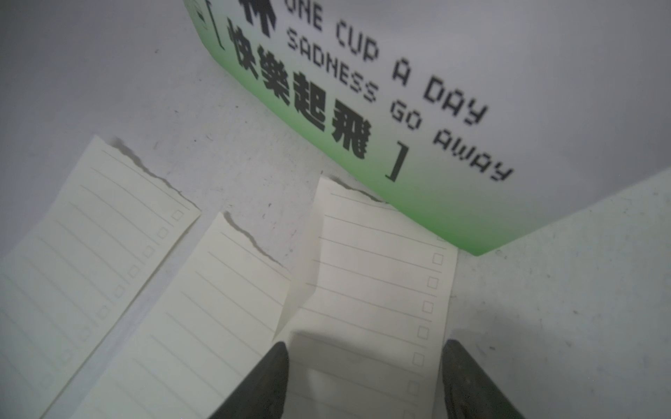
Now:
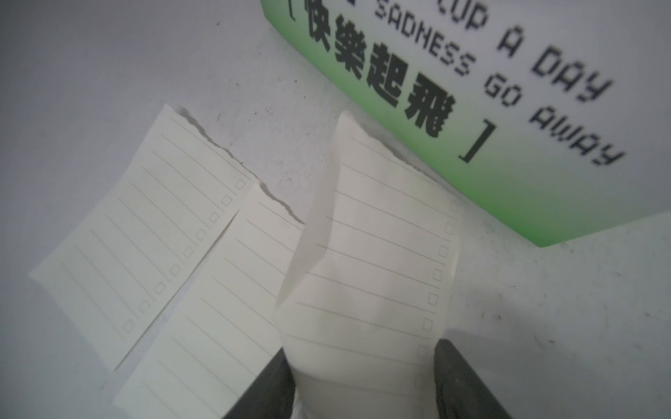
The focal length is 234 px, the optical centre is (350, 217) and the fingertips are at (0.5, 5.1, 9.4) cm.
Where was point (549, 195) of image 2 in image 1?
[466, 207]
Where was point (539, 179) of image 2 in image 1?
[453, 192]
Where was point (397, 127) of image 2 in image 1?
[330, 150]
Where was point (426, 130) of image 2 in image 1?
[354, 152]
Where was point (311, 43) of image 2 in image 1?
[242, 71]
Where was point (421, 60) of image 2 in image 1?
[335, 87]
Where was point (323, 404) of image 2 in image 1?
out of view
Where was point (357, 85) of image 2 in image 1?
[288, 110]
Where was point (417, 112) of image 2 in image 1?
[342, 135]
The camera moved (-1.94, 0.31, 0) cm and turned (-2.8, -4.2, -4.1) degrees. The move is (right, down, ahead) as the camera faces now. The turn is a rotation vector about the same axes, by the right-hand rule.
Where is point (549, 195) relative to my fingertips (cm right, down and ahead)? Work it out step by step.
In image 1: (466, 207)
Lens distortion: small
Corrected for the turn = (466, 207) rotated by (2.8, 4.2, 4.1) degrees = (489, 204)
Disparity in x = 489 - 549 = -60 px
Pixels from centre = 489 - 350 = 139 px
Depth = (focal length · move right - pixels from centre · move ahead) / disparity = (234 · (-1.94) - 139 · 0) / (-60) = (-453.96 - 0) / (-60) = -453.96 / (-60) = 7.6 cm
Right of the camera = (x - centre x) · depth / focal length = (549 - 350) · 7.6 / 234 = 6.5 cm
Down from the camera = (y - centre y) · depth / focal length = (195 - 217) · 7.6 / 234 = -0.7 cm
Offset = (right, down, depth) - fingertips = (6.5, -0.7, 7.6) - (0.5, 5.1, 9.4) = (6.0, -5.8, -1.8) cm
Between the fingers? no
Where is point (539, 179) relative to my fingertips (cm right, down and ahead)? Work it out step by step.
In image 1: (453, 192)
Lens distortion: small
Corrected for the turn = (453, 192) rotated by (2.8, 4.2, 4.1) degrees = (477, 188)
Disparity in x = 477 - 539 = -62 px
Pixels from centre = 477 - 350 = 127 px
Depth = (focal length · move right - pixels from centre · move ahead) / disparity = (234 · (-1.94) - 127 · 0) / (-62) = (-453.96 - 0) / (-62) = -453.96 / (-62) = 7.3 cm
Right of the camera = (x - centre x) · depth / focal length = (539 - 350) · 7.3 / 234 = 5.9 cm
Down from the camera = (y - centre y) · depth / focal length = (179 - 217) · 7.3 / 234 = -1.2 cm
Offset = (right, down, depth) - fingertips = (5.9, -1.2, 7.3) - (0.5, 5.1, 9.4) = (5.4, -6.3, -2.1) cm
Between the fingers? no
